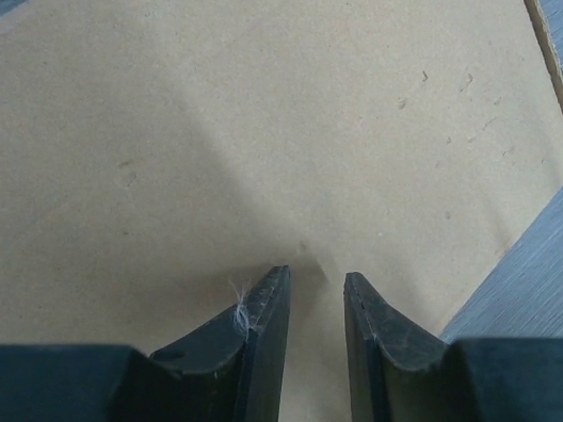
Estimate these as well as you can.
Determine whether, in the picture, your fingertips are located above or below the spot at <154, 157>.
The fingertips appear below the spot at <154, 157> in the picture.
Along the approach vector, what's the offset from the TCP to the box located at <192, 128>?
Roughly 3.3cm.
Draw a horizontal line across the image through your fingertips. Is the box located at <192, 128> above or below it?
The box located at <192, 128> appears above the fingertips in the image.
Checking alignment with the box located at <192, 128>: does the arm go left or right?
Hmm, left.
